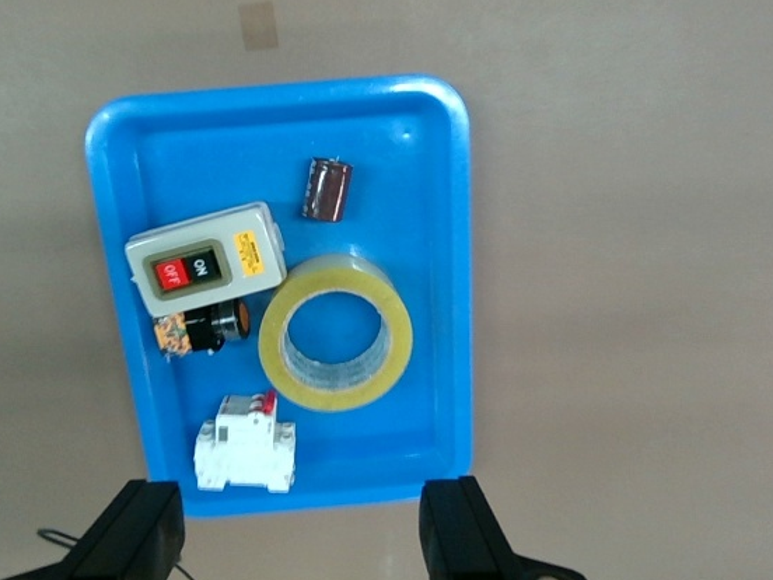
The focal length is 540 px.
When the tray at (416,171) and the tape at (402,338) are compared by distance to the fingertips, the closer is the tape.
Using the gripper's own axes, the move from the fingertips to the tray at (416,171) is 0.070 m to the right, 0.139 m up and 0.256 m forward.
